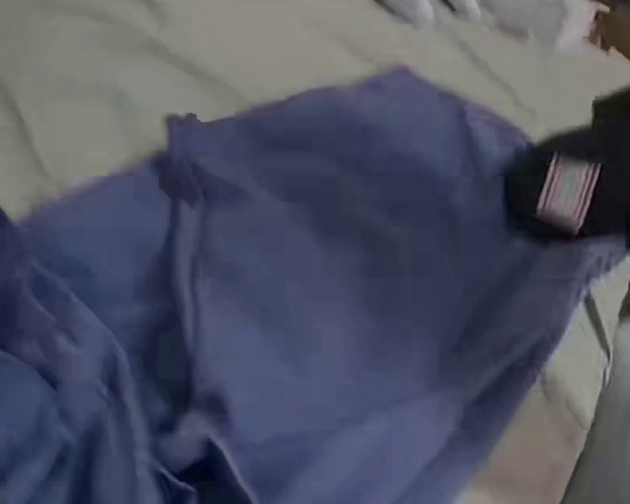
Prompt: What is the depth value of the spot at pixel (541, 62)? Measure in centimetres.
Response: Approx. 45.7 cm.

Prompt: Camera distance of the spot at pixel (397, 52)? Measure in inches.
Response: Approx. 12.9 in.

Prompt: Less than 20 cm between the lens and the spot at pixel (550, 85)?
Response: No.

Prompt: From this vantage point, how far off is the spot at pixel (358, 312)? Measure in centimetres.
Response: Approx. 14.8 cm.

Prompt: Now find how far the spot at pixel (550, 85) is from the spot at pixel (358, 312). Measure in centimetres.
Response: Approx. 39.4 cm.

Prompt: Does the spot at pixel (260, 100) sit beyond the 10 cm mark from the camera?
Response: Yes.

